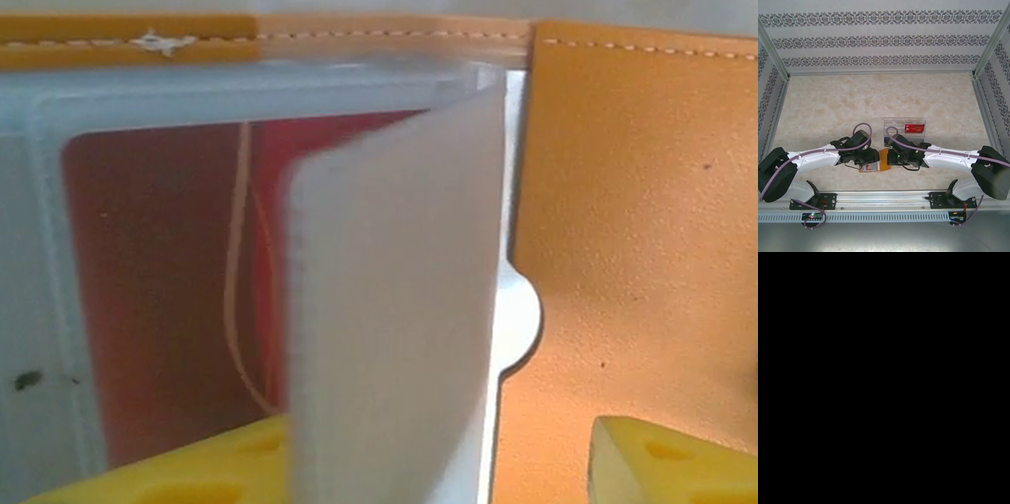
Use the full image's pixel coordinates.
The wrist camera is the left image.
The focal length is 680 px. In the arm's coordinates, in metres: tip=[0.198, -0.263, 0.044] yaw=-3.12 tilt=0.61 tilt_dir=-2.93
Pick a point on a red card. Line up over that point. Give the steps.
Red card: pixel (163, 279)
Spot straight below the gripper: (365, 343)
Gap right in the image ≈ -0.031 m
Gap up in the image ≈ 0.025 m
Image right, in the arm's axes = (cos(yaw), sin(yaw)) = (cos(-3.12), sin(-3.12)) = (-1.000, -0.022)
Image up, in the arm's axes = (-sin(yaw), cos(yaw)) = (0.022, -1.000)
Move = gap right × image right + gap up × image up = -0.031 × (-1.000, -0.022) + 0.025 × (0.022, -1.000) = (0.032, -0.024) m
New position = tip + move = (0.198, -0.263) + (0.032, -0.024) = (0.230, -0.287) m
Length of the move = √(0.032² + (-0.024)²) = 0.040 m
Lined up before the move (within 0.02 m)? 0.040 ≥ 0.02, so no
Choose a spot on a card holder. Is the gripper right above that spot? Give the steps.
Card holder: pixel (696, 244)
Spot straight below the gripper: (365, 343)
Gap right in the image ≈ 0.048 m
Gap up in the image ≈ 0.018 m
Image right, in the arm's axes = (cos(yaw), sin(yaw)) = (cos(-3.12), sin(-3.12)) = (-1.000, -0.022)
Image up, in the arm's axes = (-sin(yaw), cos(yaw)) = (0.022, -1.000)
Move = gap right × image right + gap up × image up = 0.048 × (-1.000, -0.022) + 0.018 × (0.022, -1.000) = (-0.048, -0.019) m
New position = tip + move = (0.198, -0.263) + (-0.048, -0.019) = (0.150, -0.282) m
Length of the move = √((-0.048)² + (-0.019)²) = 0.052 m
Lined up (within 0.02 m)? 0.052 ≥ 0.02, so no
